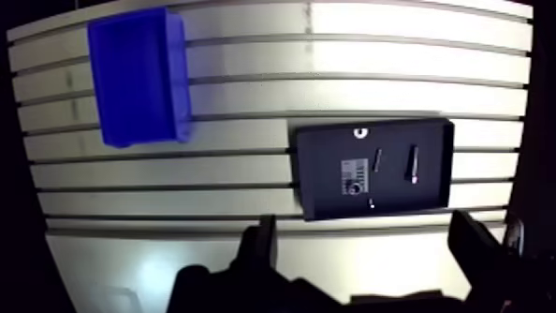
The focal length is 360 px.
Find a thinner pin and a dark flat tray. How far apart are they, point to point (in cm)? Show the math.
Thinner pin: pixel (376, 159), depth ≈ 47.8 cm
Dark flat tray: pixel (316, 191), depth ≈ 49.6 cm
Offset in the image plane ≈ 9.1 cm
Depth offset = 49.6 − 47.8 = 1.8 cm
Total distance = √(offset in the image plane² + depth offset²) = √(9.1² + 1.8²) = 9.3 cm
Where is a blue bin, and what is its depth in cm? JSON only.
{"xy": [141, 76], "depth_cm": 43.0}
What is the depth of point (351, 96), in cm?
45.3
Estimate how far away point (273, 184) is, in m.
0.505
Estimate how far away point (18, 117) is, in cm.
45.3
